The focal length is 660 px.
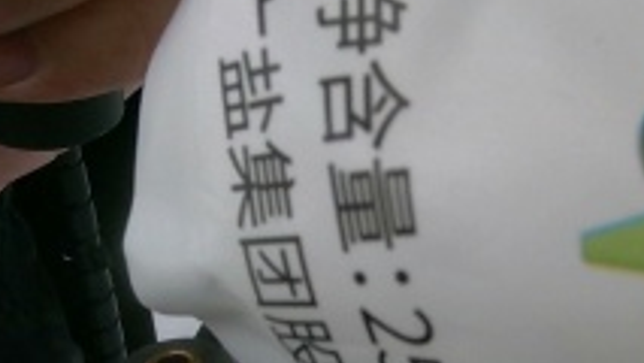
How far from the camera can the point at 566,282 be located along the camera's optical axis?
2.14 inches

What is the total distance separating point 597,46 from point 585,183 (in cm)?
1.1

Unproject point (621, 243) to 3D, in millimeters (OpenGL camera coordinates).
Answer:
(25, -5, -51)

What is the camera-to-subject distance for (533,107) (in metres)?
0.05

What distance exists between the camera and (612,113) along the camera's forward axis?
51 mm

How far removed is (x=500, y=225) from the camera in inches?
2.21

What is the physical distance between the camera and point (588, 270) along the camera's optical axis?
53 mm

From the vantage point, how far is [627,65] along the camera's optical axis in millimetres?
50

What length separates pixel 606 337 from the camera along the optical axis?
5.4 cm

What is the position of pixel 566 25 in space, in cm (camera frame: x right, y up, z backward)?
(2.0, 1.3, -5.2)

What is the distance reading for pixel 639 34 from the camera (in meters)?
0.05

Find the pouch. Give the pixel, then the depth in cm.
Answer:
[606,158], 5.1 cm
